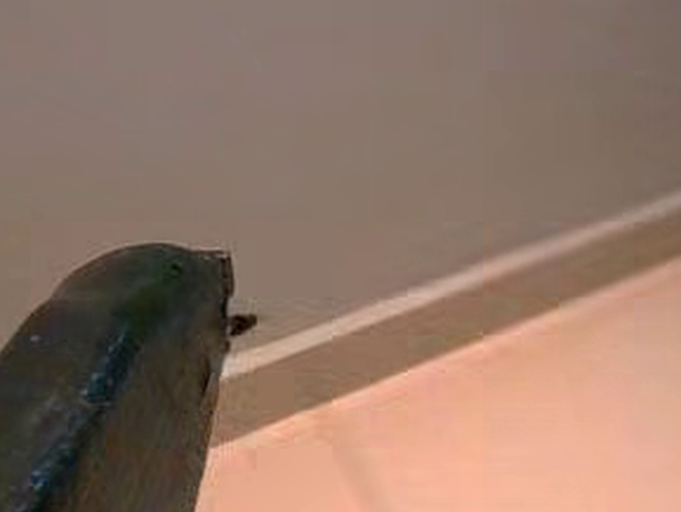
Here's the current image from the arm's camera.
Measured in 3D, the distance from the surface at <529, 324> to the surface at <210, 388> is 41 in.
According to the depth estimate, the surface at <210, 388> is 4 in from the camera.
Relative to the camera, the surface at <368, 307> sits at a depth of 41 in.
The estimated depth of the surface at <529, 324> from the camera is 44 in.
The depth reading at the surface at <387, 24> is 33 in.
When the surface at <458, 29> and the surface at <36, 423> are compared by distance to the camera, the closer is the surface at <36, 423>.
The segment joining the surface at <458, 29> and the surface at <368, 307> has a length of 13 in.
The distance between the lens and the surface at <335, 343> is 40 in.
